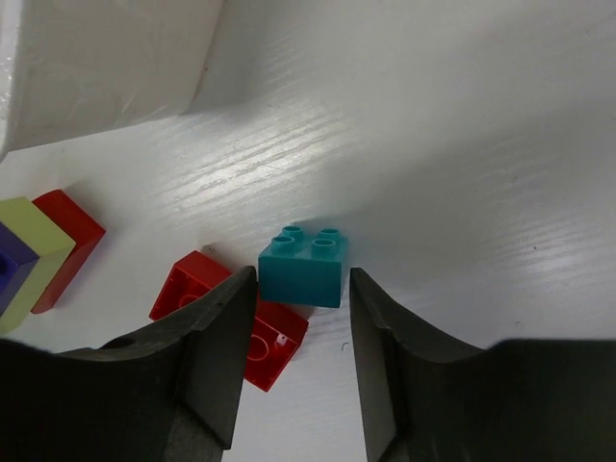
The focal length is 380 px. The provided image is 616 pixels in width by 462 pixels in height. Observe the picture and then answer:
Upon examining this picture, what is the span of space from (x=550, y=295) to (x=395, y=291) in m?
0.06

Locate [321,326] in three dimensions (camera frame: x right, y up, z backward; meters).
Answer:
(0.003, -0.047, -0.180)

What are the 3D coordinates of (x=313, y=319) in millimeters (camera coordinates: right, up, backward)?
(-2, -43, -179)

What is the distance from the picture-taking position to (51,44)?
81 mm

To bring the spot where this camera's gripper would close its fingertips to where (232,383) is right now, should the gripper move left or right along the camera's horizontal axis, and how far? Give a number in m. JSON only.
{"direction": "left", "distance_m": 0.020}

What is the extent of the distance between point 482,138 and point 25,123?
0.474 feet

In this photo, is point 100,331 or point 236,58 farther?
point 100,331

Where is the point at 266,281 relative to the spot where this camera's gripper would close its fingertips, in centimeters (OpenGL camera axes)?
(-1.3, -0.1, 0.5)

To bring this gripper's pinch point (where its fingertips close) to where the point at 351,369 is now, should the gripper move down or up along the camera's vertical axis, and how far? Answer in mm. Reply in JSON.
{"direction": "down", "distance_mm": 49}

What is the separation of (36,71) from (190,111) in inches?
3.36

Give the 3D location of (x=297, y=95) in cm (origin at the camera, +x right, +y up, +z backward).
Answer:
(-0.8, 5.4, -15.4)

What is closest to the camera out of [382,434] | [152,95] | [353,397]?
[382,434]

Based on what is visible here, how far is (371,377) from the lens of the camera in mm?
95

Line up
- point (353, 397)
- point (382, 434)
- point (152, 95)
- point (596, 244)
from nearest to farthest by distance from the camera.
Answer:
1. point (382, 434)
2. point (152, 95)
3. point (596, 244)
4. point (353, 397)

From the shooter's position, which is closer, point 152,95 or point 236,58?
point 152,95

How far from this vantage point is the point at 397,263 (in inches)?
6.49

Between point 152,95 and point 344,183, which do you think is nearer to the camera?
point 152,95

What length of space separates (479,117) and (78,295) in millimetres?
213

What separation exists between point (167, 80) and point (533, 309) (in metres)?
0.17

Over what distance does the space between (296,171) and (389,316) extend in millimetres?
86

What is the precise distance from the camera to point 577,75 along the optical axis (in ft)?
0.44

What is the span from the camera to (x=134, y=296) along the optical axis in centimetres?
19.4

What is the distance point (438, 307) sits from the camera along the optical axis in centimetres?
16.7

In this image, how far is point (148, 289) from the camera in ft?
0.63

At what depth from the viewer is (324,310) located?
177 millimetres

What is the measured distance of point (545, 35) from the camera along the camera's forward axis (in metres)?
0.13

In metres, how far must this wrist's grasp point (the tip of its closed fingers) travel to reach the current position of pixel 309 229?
0.03
